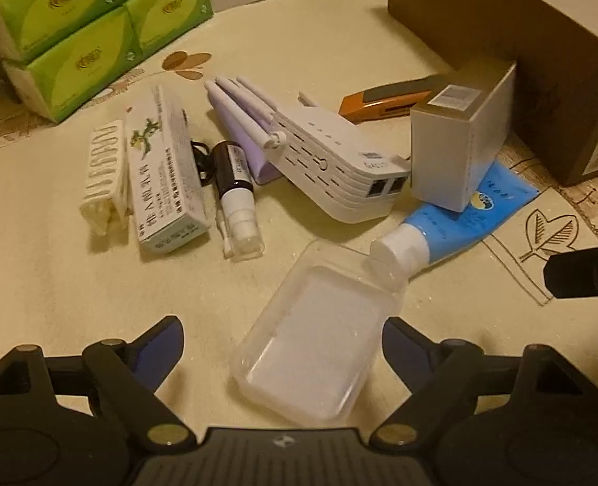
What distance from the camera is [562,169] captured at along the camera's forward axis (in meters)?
0.243

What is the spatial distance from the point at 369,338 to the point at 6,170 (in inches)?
14.85

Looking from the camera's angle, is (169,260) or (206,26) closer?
(169,260)

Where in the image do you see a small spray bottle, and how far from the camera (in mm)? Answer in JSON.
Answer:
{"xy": [236, 204], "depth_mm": 236}

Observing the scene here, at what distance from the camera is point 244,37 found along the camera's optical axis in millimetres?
415

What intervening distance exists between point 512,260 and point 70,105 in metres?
0.429

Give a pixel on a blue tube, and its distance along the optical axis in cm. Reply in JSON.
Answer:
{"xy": [456, 221], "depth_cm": 22.1}

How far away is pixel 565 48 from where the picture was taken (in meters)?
0.196

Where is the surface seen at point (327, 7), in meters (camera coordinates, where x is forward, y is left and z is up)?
(0.459, -0.041, 0.317)

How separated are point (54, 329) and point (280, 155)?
0.183 metres

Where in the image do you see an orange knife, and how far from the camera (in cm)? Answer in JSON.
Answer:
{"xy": [388, 102], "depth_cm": 29.4}

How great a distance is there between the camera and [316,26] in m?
0.419

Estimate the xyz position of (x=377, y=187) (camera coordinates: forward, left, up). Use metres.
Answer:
(0.209, -0.043, 0.030)

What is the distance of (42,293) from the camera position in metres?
0.227

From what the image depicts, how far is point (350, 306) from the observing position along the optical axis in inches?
8.15

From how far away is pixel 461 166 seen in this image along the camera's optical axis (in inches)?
7.76

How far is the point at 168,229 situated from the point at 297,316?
89 millimetres

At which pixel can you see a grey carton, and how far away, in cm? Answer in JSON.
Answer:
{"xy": [461, 146], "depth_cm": 19.0}

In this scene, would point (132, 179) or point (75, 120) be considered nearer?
point (132, 179)

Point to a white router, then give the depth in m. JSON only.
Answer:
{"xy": [336, 162], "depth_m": 0.205}

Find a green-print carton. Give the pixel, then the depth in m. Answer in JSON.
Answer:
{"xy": [166, 172], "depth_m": 0.230}

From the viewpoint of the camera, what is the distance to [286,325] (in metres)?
0.204

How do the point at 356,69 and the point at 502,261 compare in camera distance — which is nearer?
the point at 502,261
